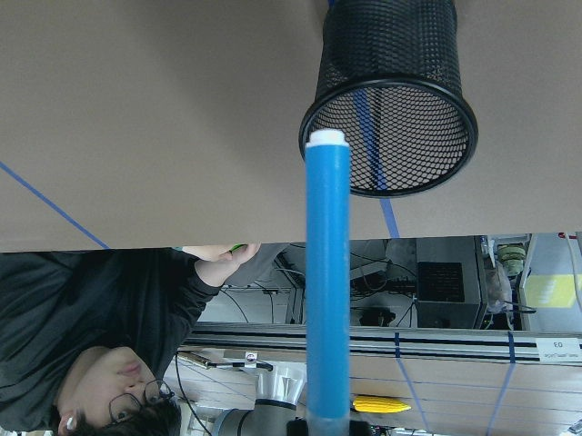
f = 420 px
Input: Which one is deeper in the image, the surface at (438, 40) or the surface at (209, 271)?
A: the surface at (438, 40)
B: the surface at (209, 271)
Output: B
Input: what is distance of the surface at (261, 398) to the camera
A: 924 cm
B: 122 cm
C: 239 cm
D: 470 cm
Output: B
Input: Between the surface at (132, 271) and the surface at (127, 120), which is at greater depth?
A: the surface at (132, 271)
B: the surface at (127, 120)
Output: A
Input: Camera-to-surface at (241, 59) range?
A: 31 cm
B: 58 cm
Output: A
